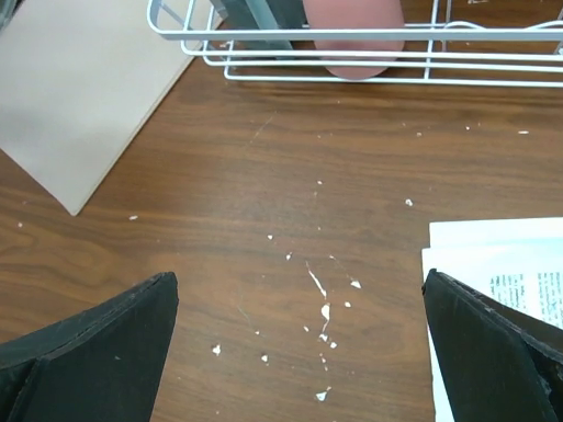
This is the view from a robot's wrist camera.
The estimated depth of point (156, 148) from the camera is 18.1 inches.
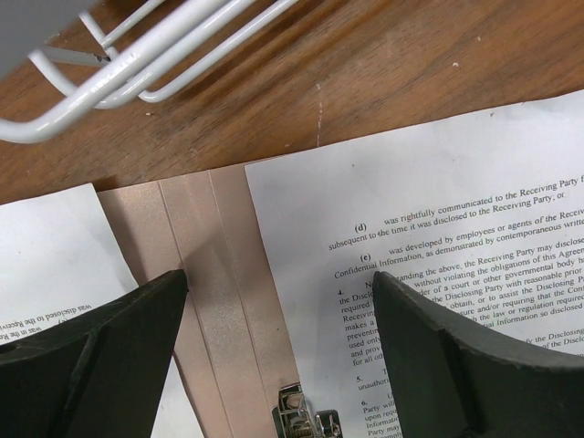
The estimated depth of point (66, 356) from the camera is 2.8 inches.
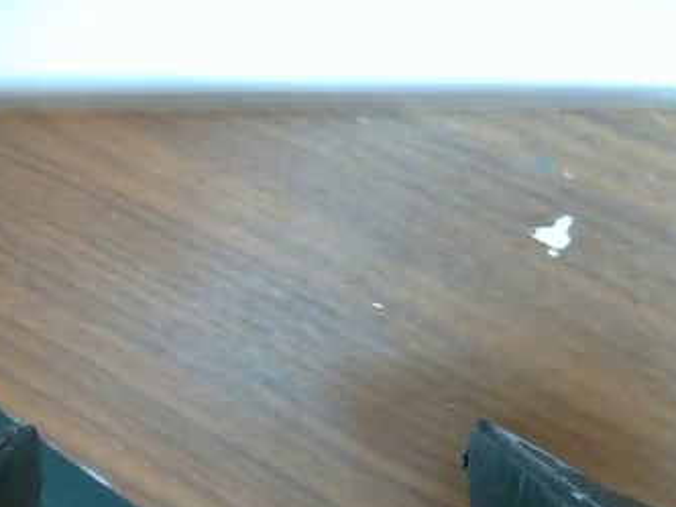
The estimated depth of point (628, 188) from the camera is 7.6 inches.
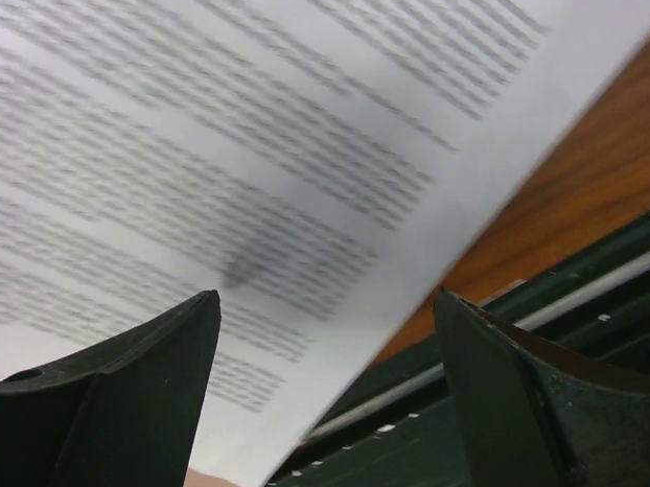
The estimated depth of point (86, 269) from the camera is 6.1 inches.
